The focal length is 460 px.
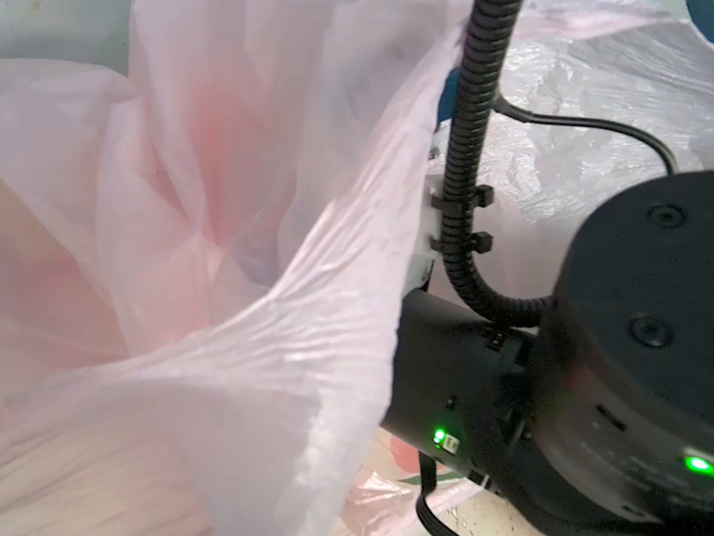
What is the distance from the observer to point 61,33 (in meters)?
0.257

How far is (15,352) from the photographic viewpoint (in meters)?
0.206

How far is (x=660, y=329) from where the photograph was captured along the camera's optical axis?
9.0 cm

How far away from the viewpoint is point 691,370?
89mm

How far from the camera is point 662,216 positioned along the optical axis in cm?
10.1

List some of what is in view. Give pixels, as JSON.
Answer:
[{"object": "plastic bag", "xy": [177, 176]}]

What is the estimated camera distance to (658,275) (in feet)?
0.310

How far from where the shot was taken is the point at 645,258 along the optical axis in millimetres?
96

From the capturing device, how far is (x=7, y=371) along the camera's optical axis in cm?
20.3

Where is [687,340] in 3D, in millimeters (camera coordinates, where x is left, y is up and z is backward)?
(-52, -11, -90)

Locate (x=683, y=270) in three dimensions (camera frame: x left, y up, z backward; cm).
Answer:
(-5.4, 0.0, -9.5)
